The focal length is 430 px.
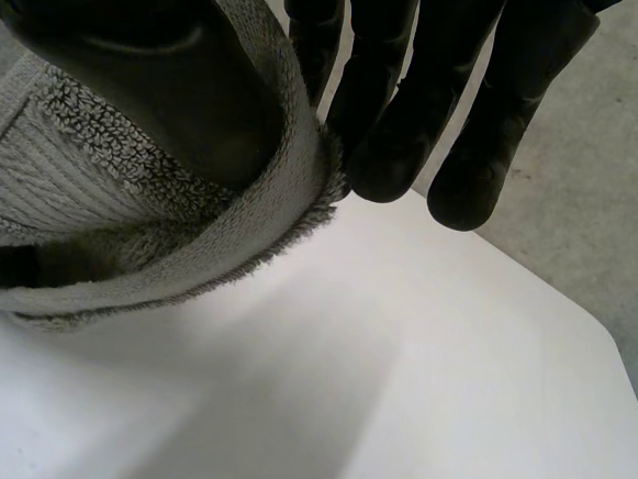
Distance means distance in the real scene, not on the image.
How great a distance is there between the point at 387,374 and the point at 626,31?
524 millimetres

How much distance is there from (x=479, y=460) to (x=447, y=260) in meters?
0.268

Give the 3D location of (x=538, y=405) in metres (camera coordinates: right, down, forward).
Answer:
(0.181, 0.138, 0.354)

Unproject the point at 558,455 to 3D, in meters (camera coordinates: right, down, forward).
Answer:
(0.177, 0.160, 0.317)

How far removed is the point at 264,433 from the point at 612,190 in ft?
1.881

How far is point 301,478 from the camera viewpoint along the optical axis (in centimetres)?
20.7

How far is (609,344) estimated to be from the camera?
56.7 centimetres

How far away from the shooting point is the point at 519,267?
63.0cm

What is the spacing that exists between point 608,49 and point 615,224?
0.743ft

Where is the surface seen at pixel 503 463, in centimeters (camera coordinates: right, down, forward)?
(12.1, 14.6, 28.1)

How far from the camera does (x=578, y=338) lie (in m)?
0.520

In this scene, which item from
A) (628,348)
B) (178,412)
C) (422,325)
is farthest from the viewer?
(628,348)

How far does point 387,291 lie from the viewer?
1.264ft

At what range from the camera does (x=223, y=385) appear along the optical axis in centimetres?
22.8

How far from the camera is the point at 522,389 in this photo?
36.1 cm

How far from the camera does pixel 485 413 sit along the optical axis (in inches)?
12.29

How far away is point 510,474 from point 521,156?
453 millimetres

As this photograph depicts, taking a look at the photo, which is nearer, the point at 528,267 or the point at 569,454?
the point at 569,454

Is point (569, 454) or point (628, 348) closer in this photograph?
point (569, 454)

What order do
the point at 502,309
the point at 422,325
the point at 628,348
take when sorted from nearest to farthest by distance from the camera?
1. the point at 422,325
2. the point at 502,309
3. the point at 628,348

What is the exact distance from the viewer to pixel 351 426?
0.248 m

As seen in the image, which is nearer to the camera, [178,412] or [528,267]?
[178,412]

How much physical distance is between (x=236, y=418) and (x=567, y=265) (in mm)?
573
